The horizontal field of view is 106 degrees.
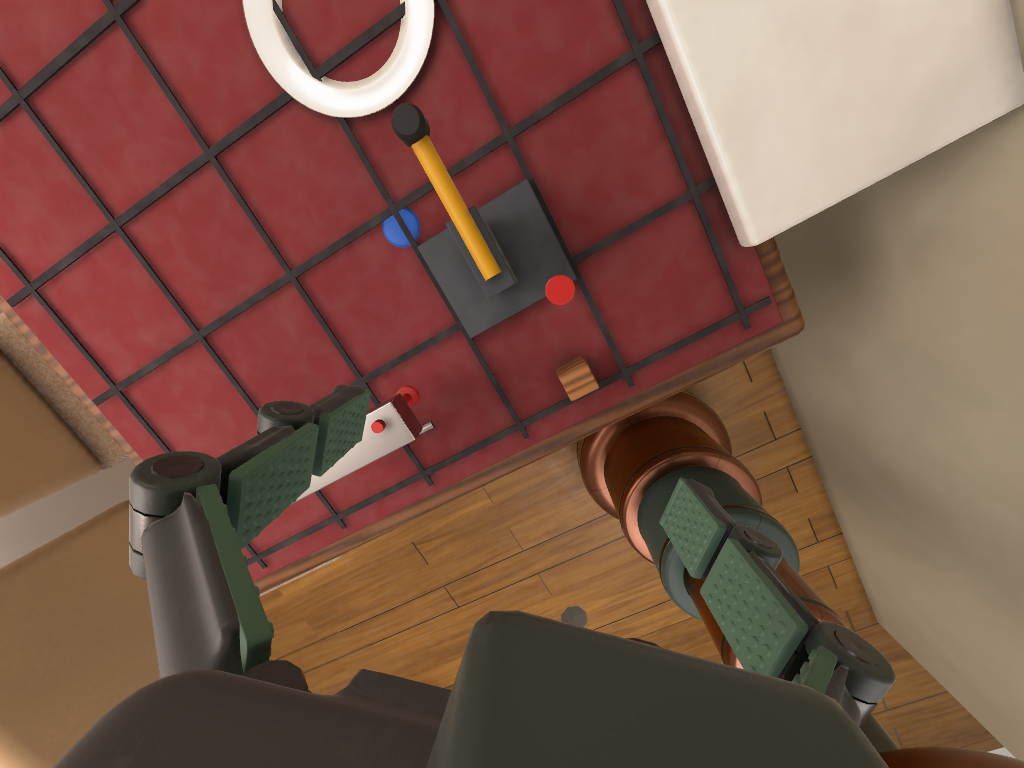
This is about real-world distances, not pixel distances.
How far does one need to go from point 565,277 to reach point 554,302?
0.029 meters

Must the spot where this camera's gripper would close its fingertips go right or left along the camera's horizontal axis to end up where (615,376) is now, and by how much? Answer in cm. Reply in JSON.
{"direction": "right", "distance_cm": 16.9}

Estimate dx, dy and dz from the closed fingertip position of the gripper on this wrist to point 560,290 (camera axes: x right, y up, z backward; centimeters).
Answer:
(4.9, 13.4, -24.7)

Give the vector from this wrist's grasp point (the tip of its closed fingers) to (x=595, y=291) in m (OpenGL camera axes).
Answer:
(0.129, 0.179, -0.439)

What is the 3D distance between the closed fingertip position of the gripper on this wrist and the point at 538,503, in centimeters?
149.3

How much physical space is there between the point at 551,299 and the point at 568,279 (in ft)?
0.090

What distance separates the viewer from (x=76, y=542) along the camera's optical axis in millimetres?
892

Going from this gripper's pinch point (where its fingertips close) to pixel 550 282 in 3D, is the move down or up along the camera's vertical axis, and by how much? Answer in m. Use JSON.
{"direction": "up", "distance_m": 0.142}

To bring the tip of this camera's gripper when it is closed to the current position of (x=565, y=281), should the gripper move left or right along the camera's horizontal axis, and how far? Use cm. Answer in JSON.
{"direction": "right", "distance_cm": 5.4}

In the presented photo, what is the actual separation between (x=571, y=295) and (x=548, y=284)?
0.028 meters

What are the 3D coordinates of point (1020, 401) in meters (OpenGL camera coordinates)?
(0.878, -0.030, -0.662)

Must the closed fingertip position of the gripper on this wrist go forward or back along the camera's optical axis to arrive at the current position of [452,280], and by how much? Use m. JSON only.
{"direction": "forward", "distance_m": 0.422}

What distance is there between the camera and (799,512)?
1549 mm

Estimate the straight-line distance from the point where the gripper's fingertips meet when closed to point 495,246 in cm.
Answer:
34.5

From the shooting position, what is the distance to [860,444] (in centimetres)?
115.5

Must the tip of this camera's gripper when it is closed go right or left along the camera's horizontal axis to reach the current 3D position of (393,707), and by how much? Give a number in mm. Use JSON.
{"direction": "left", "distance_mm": 17}

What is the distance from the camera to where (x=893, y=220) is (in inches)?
28.15

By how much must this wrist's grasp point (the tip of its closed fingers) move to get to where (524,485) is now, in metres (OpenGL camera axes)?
(0.047, -0.382, -1.396)

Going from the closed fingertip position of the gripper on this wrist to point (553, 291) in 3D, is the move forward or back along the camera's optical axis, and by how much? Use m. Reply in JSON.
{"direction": "forward", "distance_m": 0.248}

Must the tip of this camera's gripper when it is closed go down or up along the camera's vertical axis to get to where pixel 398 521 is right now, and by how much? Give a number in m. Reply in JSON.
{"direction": "down", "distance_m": 0.235}
